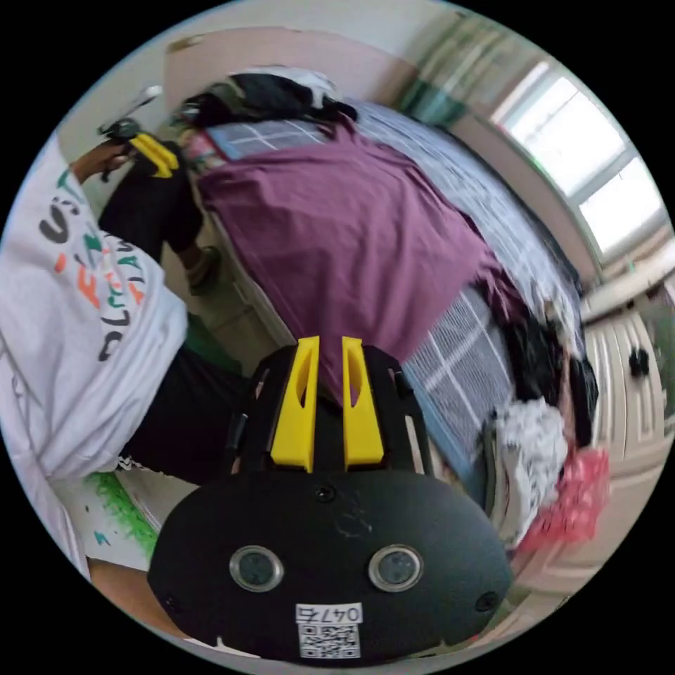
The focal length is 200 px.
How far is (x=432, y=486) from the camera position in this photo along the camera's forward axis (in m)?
0.044

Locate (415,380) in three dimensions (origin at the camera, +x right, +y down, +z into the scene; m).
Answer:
(0.128, 0.061, 0.301)

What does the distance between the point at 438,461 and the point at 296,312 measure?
34.3 cm

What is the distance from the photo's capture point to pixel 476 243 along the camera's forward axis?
18.41 inches

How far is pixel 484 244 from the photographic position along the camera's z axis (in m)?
0.475

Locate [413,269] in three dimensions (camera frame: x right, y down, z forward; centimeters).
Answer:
(14.9, -14.1, 35.4)

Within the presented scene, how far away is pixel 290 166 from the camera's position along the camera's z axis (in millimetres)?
350

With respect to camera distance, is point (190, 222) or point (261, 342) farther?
point (261, 342)

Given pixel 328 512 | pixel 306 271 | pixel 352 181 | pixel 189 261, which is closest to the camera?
pixel 328 512

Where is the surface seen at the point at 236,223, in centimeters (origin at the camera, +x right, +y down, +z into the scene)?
(-17.8, -21.1, 28.9)

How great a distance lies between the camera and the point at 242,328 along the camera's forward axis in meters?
0.760

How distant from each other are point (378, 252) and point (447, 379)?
0.263 meters

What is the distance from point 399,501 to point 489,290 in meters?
0.547

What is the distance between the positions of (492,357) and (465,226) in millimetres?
419

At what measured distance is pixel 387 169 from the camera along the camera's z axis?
1.484 ft

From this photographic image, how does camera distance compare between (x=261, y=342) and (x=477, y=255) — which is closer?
(x=477, y=255)

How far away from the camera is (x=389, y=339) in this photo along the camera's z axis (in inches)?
12.00

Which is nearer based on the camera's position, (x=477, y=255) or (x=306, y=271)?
(x=306, y=271)

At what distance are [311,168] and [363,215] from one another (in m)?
0.195

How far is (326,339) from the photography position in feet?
0.923

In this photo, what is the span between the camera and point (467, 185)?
638mm

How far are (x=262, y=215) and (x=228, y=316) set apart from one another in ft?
1.870

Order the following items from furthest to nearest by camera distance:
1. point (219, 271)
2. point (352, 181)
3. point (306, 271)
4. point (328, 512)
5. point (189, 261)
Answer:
point (219, 271)
point (189, 261)
point (352, 181)
point (306, 271)
point (328, 512)
